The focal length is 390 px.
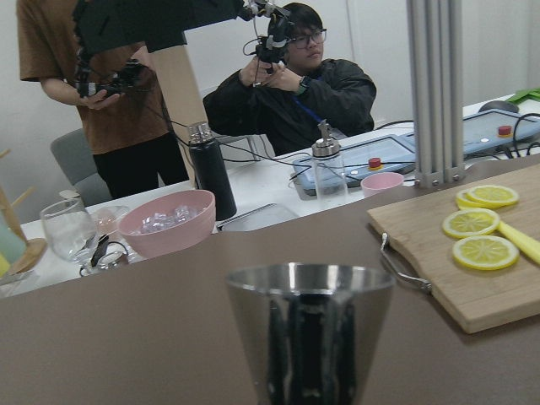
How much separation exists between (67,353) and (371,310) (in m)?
0.396

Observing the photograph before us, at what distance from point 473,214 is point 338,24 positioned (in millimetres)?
2241

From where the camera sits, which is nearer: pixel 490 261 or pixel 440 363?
pixel 440 363

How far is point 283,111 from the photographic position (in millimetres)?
1492

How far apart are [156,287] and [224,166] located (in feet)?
1.403

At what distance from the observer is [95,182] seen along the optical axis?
211.1 centimetres

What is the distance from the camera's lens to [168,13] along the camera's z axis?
1.015 m

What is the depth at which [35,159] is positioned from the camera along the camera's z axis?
2361 mm

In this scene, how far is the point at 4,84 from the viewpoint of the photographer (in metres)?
2.185

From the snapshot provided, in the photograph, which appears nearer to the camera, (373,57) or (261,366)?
(261,366)

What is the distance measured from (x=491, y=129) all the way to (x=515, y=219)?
0.644 meters

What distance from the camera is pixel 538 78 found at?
7.316 feet

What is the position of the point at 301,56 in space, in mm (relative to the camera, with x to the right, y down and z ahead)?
(118, -562, 1484)

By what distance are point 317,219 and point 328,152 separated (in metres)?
0.177

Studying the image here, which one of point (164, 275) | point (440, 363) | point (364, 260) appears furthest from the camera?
point (164, 275)

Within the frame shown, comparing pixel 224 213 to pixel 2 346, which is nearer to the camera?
pixel 2 346

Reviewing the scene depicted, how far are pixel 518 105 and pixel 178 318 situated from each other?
1207mm

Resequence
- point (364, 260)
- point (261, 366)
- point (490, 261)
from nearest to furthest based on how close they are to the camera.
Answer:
1. point (261, 366)
2. point (490, 261)
3. point (364, 260)

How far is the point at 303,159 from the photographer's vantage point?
3.614 feet

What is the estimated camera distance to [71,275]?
2.768ft

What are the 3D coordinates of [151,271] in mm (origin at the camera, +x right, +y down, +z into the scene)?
(-171, 96, 565)

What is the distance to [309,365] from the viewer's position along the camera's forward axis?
0.549 feet

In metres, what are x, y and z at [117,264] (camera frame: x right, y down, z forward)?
(-0.287, 0.112, 0.737)
